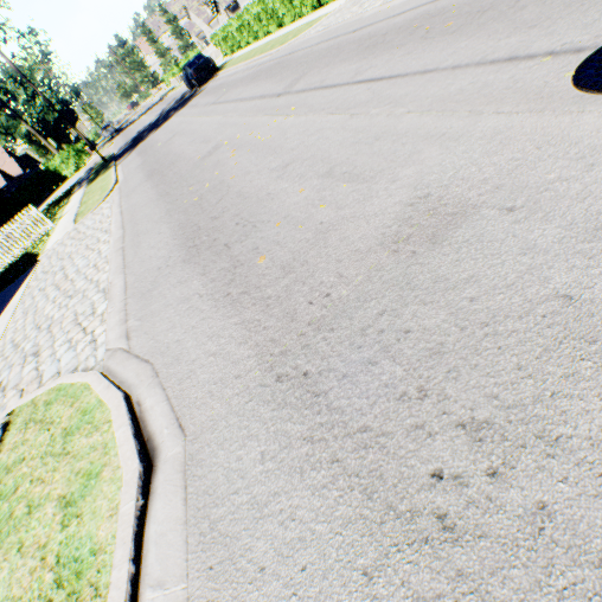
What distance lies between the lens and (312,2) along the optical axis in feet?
59.1

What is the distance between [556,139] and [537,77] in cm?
121

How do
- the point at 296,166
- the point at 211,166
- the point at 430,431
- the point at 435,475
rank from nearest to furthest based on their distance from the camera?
the point at 435,475 → the point at 430,431 → the point at 296,166 → the point at 211,166

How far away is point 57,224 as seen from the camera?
17.0 m

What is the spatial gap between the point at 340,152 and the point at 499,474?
4.35 meters

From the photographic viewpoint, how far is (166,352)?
403 cm

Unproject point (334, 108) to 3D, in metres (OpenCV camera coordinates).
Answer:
(0.58, -3.32, 6.45)

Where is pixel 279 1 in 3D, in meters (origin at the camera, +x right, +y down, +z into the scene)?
(-1.16, -15.89, 19.81)

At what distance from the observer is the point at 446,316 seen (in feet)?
7.78

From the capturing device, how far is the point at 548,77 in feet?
11.5

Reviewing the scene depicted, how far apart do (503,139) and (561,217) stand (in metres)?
1.25

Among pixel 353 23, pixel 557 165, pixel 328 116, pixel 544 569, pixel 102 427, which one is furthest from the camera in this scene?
pixel 353 23

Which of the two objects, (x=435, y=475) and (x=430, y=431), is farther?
(x=430, y=431)

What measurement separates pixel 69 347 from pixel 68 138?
7367cm

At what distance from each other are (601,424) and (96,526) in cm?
314

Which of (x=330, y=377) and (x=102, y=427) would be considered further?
(x=102, y=427)

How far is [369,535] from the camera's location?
180 cm

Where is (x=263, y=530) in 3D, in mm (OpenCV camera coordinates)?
(-204, 1257, 2113)

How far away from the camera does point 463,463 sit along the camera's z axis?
1.77 meters

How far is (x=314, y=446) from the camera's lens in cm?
228

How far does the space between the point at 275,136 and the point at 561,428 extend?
6.97 metres

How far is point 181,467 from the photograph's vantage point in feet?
9.24

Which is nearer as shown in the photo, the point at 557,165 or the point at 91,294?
the point at 557,165
